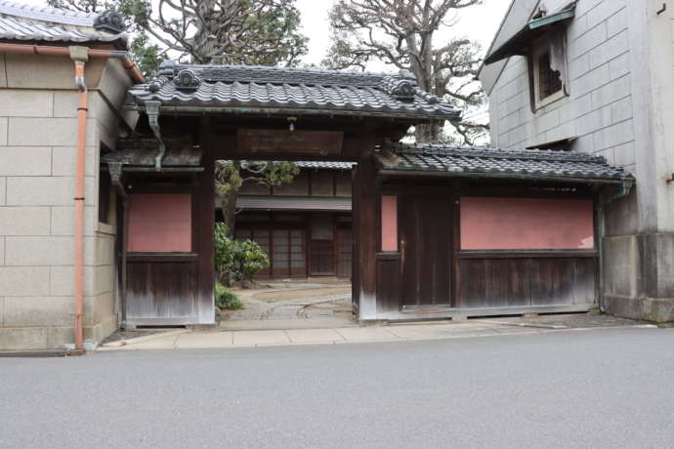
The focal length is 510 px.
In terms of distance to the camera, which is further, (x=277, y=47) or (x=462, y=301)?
(x=277, y=47)

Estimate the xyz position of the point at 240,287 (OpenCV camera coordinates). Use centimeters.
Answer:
(-348, 228, 1852)

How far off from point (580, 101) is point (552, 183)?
2.65 meters

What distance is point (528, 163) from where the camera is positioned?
10.5 metres

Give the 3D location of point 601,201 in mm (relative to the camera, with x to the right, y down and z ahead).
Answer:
(5705, -496, 11062)

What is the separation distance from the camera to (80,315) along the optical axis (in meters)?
7.34

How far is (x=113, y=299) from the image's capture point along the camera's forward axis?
8805 mm

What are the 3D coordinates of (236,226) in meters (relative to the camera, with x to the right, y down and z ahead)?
(-4.09, 0.10, 20.94)

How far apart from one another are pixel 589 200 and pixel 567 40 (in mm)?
4215

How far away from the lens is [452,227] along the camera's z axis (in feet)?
33.3

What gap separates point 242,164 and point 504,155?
35.3 feet

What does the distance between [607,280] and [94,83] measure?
34.3 feet

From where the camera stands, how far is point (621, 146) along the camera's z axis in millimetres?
10719

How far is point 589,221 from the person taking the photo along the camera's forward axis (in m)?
11.1

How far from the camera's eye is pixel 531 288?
34.6 feet

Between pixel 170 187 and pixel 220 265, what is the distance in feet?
18.9

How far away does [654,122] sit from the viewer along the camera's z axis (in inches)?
387

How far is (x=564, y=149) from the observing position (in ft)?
41.8

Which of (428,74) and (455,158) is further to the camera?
(428,74)

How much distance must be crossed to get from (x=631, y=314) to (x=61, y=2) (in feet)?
55.8

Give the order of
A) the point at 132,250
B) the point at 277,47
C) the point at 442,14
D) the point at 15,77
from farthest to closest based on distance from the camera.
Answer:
the point at 442,14, the point at 277,47, the point at 132,250, the point at 15,77

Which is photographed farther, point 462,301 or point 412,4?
point 412,4

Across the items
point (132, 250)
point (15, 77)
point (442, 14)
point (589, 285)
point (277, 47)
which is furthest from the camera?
point (442, 14)
